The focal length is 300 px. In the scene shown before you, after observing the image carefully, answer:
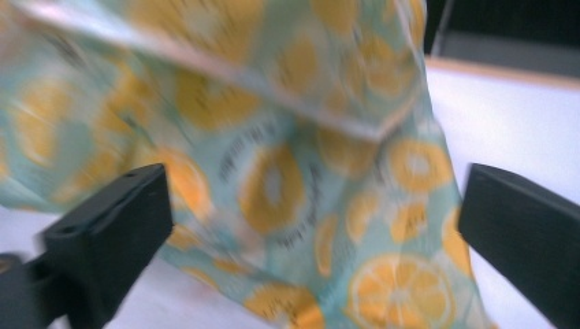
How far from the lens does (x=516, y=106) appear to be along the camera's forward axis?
0.992 feet

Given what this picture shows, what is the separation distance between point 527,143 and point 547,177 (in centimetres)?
4.0

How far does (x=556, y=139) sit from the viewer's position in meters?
0.268

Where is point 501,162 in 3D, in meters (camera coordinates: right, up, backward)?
(0.177, 0.002, -0.246)

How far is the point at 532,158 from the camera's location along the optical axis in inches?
9.80

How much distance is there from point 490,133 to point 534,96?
0.334 feet

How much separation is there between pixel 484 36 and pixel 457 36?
0.113m

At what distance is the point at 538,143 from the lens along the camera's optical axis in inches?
10.34

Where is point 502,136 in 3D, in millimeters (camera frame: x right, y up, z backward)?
(194, 26, -269)

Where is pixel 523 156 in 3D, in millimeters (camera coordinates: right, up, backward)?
(199, 6, -251)

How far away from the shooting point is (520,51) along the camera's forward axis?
4.298 feet

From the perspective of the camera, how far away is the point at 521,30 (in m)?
1.271

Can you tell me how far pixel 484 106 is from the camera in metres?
0.302

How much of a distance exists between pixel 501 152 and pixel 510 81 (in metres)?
0.138

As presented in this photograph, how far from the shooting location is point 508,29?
1296 mm

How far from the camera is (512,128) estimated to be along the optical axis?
10.92 inches
